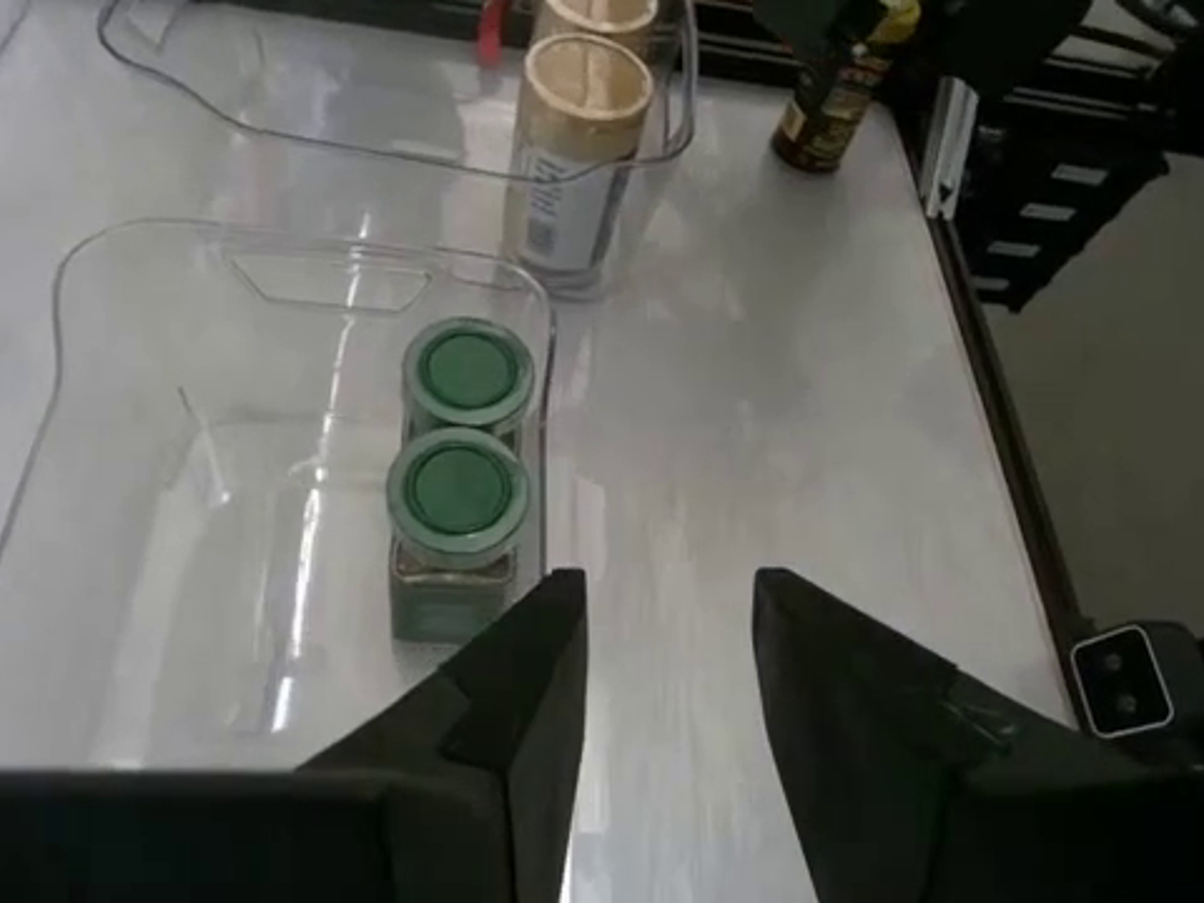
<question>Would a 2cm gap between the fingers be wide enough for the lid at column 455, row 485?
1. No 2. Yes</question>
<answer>1</answer>
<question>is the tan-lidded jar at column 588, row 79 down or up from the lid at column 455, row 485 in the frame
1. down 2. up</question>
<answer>2</answer>
